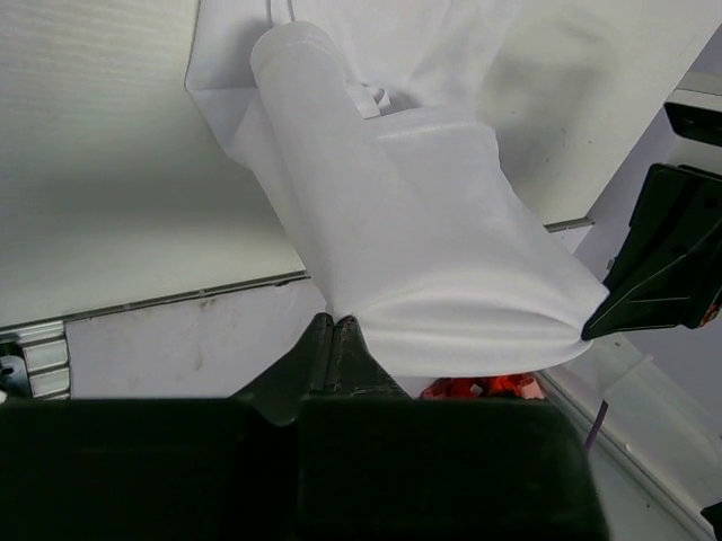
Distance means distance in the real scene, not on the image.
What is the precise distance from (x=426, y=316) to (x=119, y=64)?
186mm

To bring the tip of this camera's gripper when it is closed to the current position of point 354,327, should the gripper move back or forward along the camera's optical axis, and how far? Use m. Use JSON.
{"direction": "back", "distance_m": 0.022}

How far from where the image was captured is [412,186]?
20.3 cm

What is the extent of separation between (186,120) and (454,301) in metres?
0.177

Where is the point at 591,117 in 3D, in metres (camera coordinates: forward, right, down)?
(0.508, 0.277, -0.182)

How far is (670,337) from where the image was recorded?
0.677 m

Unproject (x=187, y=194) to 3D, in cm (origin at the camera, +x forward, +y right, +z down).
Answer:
(27.7, -10.3, -5.1)

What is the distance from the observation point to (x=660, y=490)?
2.219 feet

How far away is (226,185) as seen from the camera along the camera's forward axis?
0.289 metres

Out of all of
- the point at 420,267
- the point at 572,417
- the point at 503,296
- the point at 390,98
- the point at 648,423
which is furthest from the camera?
the point at 572,417

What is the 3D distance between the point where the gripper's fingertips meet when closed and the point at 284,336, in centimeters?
30.0

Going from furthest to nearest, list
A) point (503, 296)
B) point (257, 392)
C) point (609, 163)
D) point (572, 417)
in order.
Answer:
point (572, 417)
point (609, 163)
point (503, 296)
point (257, 392)

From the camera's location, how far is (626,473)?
0.713 m

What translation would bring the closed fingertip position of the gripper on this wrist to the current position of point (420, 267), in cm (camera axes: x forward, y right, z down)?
(2.3, 3.2, -1.9)

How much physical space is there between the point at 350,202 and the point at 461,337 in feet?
0.256

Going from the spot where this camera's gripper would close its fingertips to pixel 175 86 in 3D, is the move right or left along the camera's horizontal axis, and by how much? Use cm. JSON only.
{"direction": "left", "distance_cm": 8.8}

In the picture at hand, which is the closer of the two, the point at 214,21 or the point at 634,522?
the point at 214,21

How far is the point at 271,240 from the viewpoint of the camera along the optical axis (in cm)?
34.6

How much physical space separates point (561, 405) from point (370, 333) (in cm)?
74.5

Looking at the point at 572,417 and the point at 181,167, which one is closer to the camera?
the point at 181,167

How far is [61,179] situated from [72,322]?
105mm

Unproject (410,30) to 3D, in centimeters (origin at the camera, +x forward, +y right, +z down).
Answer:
(29.0, 3.8, -16.1)

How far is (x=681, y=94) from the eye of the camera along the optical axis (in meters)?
0.272

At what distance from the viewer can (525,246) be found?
0.748ft

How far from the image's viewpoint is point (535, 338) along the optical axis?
246 millimetres

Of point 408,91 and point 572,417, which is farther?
point 572,417

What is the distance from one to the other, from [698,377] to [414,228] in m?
0.695
